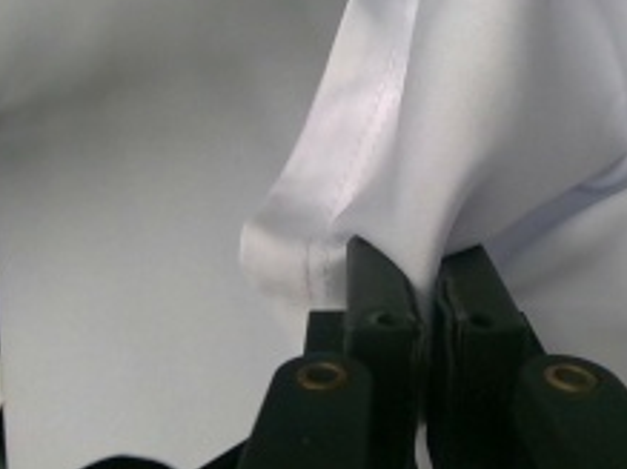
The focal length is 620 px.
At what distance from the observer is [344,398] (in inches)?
2.56

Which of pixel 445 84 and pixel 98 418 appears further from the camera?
pixel 98 418

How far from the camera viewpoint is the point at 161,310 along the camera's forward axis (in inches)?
8.67

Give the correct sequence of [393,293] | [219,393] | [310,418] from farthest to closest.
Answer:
[219,393]
[393,293]
[310,418]

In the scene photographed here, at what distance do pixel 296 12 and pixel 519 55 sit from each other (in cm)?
15.2

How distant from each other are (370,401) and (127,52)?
24.4cm

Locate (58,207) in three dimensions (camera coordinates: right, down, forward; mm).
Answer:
(-106, -11, 264)

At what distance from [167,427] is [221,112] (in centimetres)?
11.3

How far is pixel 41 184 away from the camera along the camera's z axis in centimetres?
27.4

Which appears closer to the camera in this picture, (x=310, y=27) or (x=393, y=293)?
(x=393, y=293)

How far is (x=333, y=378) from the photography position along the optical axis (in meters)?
0.07

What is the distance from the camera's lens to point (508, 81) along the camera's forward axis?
9.2cm

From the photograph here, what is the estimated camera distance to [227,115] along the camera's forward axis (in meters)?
0.23

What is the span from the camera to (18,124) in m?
0.30

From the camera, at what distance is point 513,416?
67 mm

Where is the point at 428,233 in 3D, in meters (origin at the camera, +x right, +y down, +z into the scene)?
(0.018, 0.000, 0.096)

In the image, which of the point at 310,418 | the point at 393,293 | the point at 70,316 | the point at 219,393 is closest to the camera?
the point at 310,418

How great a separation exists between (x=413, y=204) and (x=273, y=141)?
0.413ft

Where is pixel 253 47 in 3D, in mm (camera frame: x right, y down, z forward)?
(-22, -71, 236)

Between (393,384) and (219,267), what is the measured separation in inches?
5.63

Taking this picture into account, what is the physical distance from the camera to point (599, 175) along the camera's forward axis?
0.485 ft

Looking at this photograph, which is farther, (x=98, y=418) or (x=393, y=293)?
(x=98, y=418)
